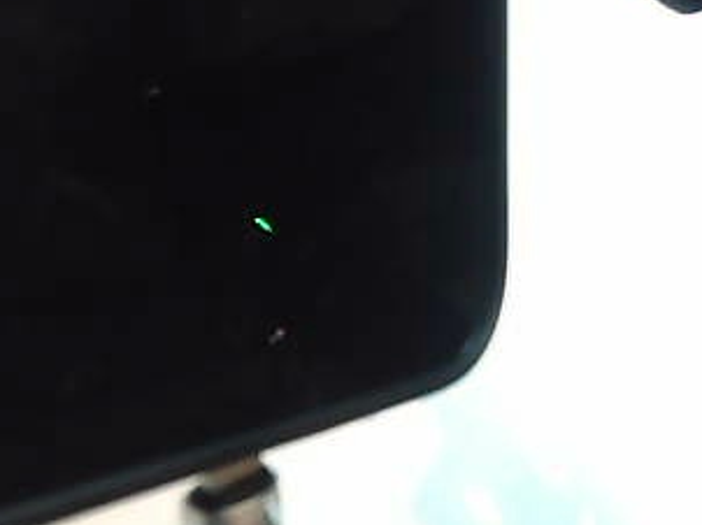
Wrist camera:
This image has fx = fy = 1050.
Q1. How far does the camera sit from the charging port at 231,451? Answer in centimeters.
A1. 8.5 cm

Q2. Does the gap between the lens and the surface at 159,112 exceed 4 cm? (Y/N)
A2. Y

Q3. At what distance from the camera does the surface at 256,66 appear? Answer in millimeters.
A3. 90 mm

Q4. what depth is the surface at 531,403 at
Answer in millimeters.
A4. 365 mm

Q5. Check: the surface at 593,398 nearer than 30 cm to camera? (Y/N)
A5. N

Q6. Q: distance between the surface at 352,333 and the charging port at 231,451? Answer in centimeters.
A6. 1.9 cm

